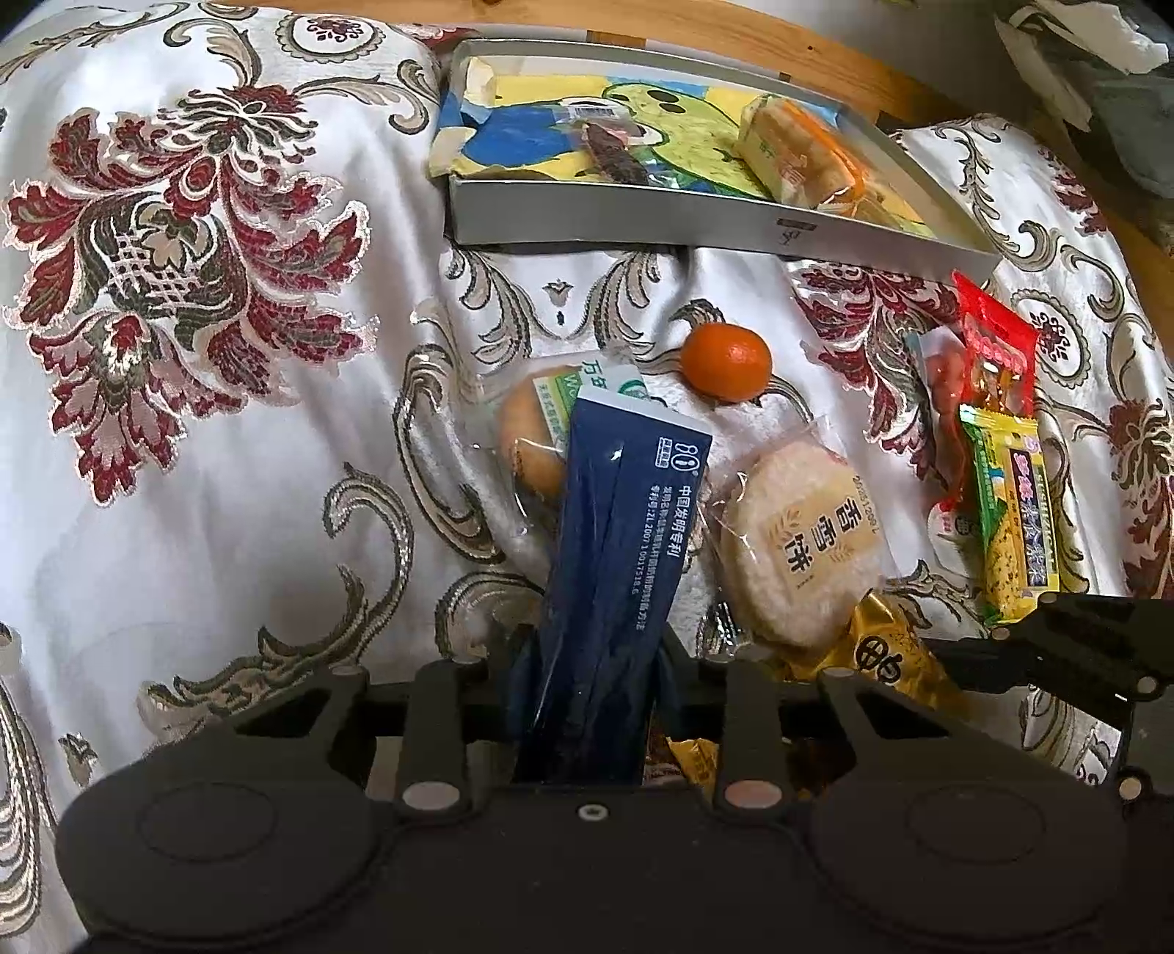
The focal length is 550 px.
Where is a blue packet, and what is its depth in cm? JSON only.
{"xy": [624, 514], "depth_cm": 14.4}
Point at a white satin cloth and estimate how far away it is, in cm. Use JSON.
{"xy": [219, 456], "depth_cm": 13.4}
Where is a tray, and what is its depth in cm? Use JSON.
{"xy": [660, 219], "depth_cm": 23.0}
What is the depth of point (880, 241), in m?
0.248
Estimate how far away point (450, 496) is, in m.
0.172
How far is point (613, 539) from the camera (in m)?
0.141
